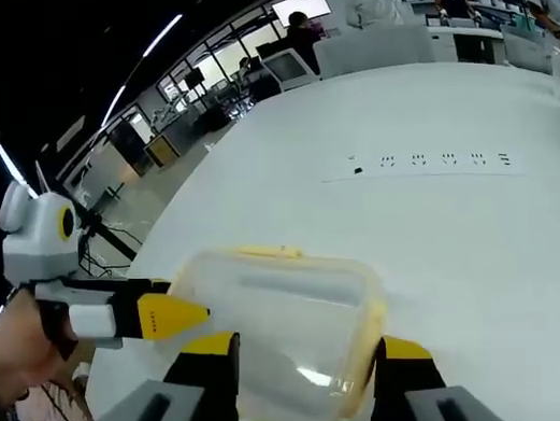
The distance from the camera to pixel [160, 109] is 4.34 m.
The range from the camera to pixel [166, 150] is 4.26 m.
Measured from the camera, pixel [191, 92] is 4.31 m away.
